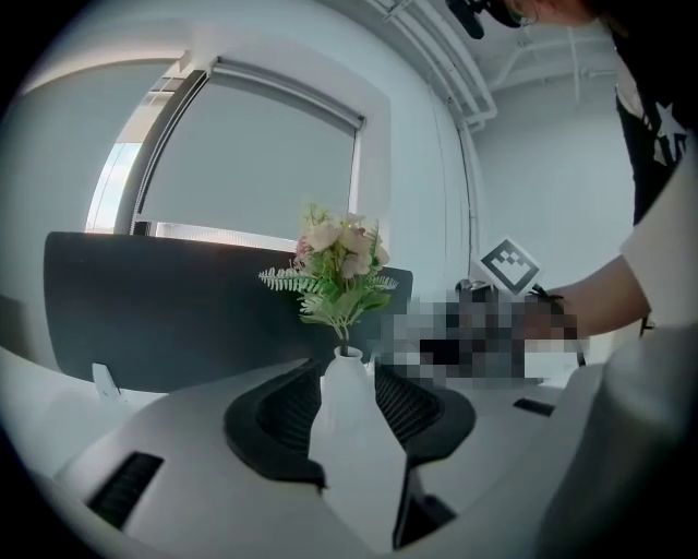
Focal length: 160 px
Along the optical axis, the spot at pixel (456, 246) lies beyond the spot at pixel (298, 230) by 38.8 cm.
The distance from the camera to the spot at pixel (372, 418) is 20.8 cm.
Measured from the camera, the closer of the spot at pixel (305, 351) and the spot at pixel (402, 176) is the spot at pixel (305, 351).
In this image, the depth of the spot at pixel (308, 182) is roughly 53.1 cm.
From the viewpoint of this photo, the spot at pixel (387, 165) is 49.5 cm away.
